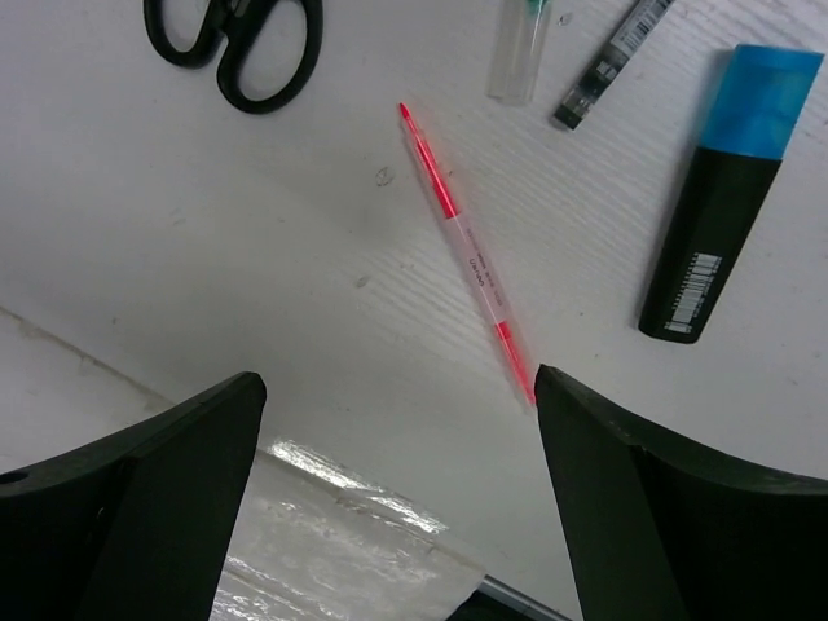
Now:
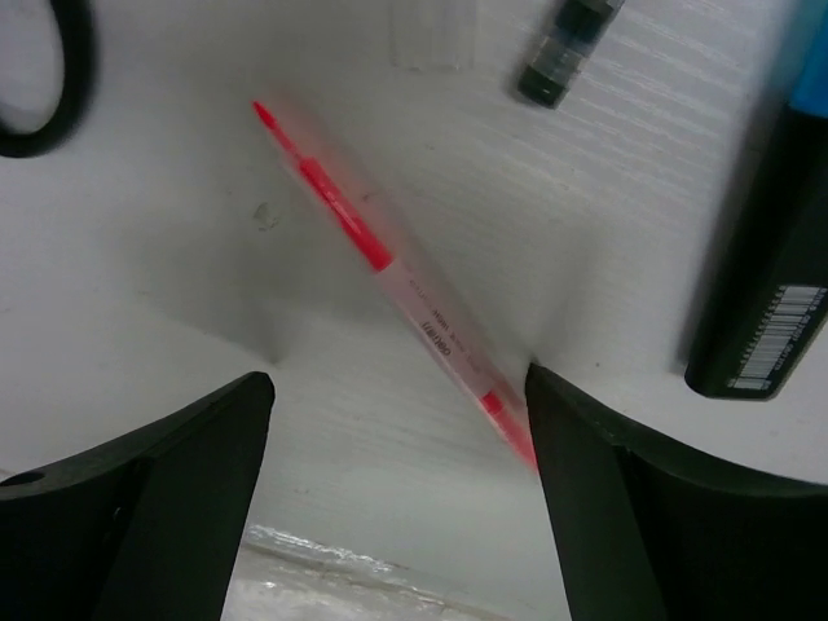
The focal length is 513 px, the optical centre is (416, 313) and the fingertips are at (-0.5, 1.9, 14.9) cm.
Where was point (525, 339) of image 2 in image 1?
[535, 289]
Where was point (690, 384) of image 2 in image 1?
[641, 329]
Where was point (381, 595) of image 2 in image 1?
[382, 527]
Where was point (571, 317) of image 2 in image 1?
[567, 274]
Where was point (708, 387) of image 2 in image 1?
[652, 330]
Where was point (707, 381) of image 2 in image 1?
[652, 325]
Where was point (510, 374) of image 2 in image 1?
[521, 312]
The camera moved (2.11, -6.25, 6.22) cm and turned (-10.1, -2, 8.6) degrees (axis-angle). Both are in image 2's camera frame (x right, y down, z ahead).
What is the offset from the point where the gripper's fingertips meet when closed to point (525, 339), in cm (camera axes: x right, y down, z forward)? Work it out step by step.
Match in image 1: (535, 289)
Lens distortion: small
With the camera's turn undone = (535, 289) rotated by (10.1, 2, -8.6) degrees = (545, 177)
Parallax in y = 177 - 339 = -162 px
Pixels from centre = 177 - 313 = -136 px
Depth = (focal length · move down - pixels from centre · move ahead) / parallax = (513 · (-6.25) - (-136) · 6.22) / (-162) = (-3206.25 - (-845.92)) / (-162) = -2360.33 / (-162) = 14.6 cm
Right of the camera = (x - centre x) · depth / focal length = (525 - 416) · 14.6 / 513 = 3.1 cm
Down from the camera = (y - centre y) · depth / focal length = (339 - 313) · 14.6 / 513 = 0.7 cm
From the fingertips = (right, down, depth) - fingertips = (3.1, 0.7, 14.6) - (-0.5, 1.9, 14.9) = (3.6, -1.2, -0.3) cm
If I closed now, would that point be between the fingertips? maybe
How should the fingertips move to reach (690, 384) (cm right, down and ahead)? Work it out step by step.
Match in image 1: (641, 329)
Lens distortion: small
With the camera's turn undone = (641, 329) rotated by (10.1, 2, -8.6) degrees = (659, 201)
Parallax in y = 201 - 384 = -183 px
Pixels from centre = 201 - 313 = -112 px
Depth = (focal length · move down - pixels from centre · move ahead) / parallax = (513 · (-6.25) - (-112) · 6.22) / (-183) = (-3206.25 - (-696.64)) / (-183) = -2509.61 / (-183) = 13.7 cm
Right of the camera = (x - centre x) · depth / focal length = (690 - 416) · 13.7 / 513 = 7.3 cm
Down from the camera = (y - centre y) · depth / focal length = (384 - 313) · 13.7 / 513 = 1.9 cm
From the fingertips = (right, down, depth) - fingertips = (7.3, 1.9, 13.7) - (-0.5, 1.9, 14.9) = (7.8, 0.0, -1.2) cm
If I closed now, would that point be between the fingertips? no
